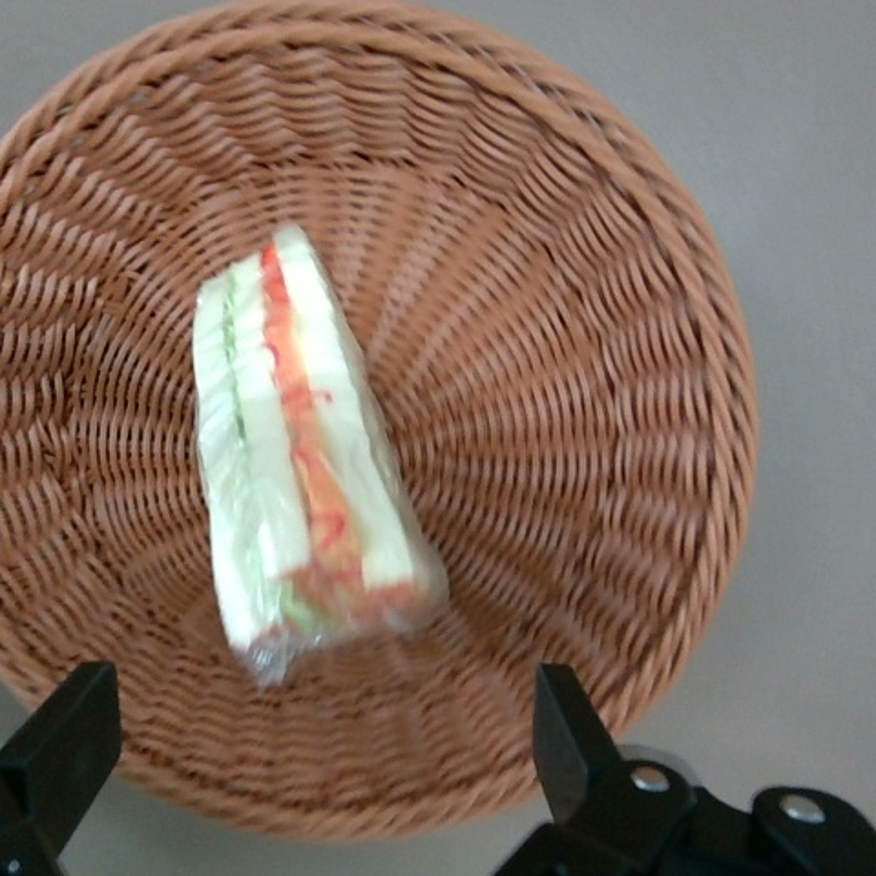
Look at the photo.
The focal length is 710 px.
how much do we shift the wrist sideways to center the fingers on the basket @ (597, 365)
It's 9.4 cm right.
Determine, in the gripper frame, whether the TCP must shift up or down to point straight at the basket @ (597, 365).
It's up.
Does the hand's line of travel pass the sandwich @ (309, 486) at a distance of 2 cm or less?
no
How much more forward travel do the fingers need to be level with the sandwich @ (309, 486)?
Estimated 2.4 cm.
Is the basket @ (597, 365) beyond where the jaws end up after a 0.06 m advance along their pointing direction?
yes
